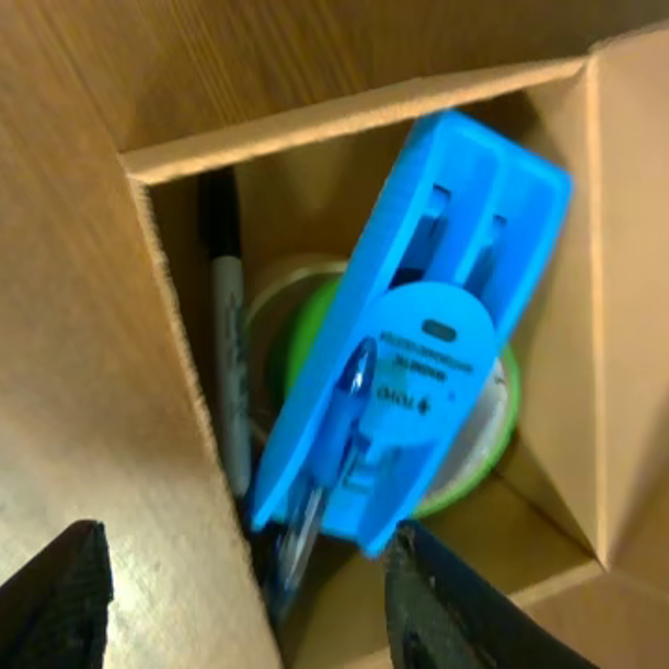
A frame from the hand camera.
How far off is the blue case from whoever took this picture? Report lengths in centimetres.
17.9 cm.
wondering how long the blue case is
Report lengths in centimetres.
14.1 cm.
Looking at the picture, what's the actual width of the blue case? Report lengths in centimetres.
5.3 cm.
